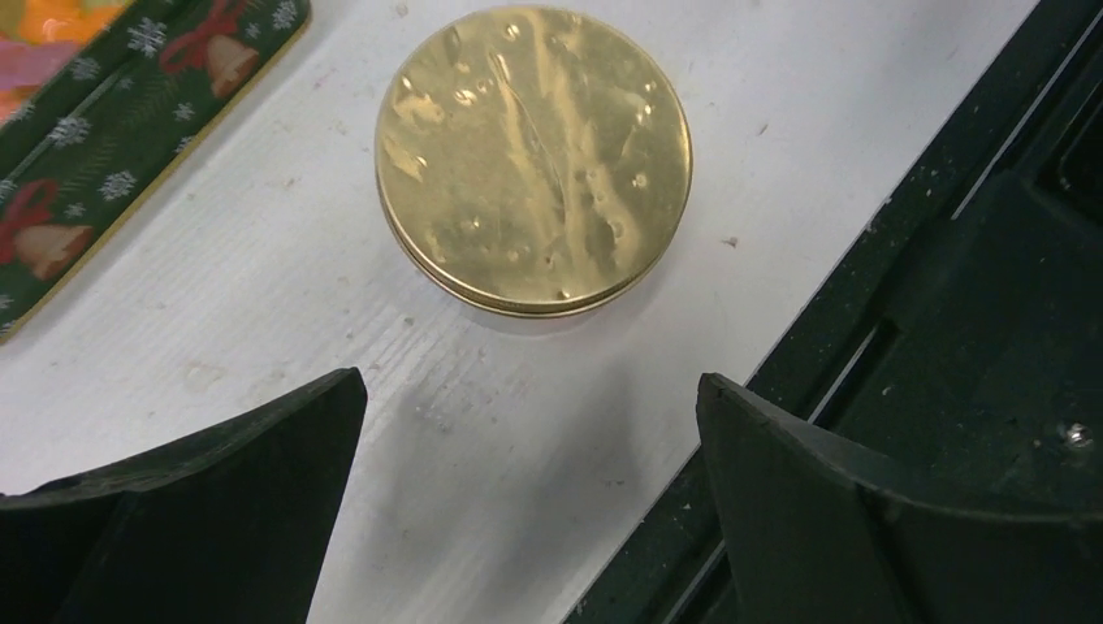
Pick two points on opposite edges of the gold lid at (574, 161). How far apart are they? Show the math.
True size ≈ 8.1 cm
Edges: (375, 161), (692, 161)
Size in pixels = 692 - 375 = 317 px
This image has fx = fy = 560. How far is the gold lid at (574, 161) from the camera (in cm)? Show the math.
Distance from the camera = focal length × true size / size in pixels = 560 × 8.1 / 317 = 14.3 cm
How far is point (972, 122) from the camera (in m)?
0.236
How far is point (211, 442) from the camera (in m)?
0.092
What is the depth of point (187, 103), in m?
0.185
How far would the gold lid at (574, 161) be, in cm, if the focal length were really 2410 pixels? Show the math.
Distance from the camera = focal length × true size / size in pixels = 2410 × 8.1 / 317 = 61.6 cm
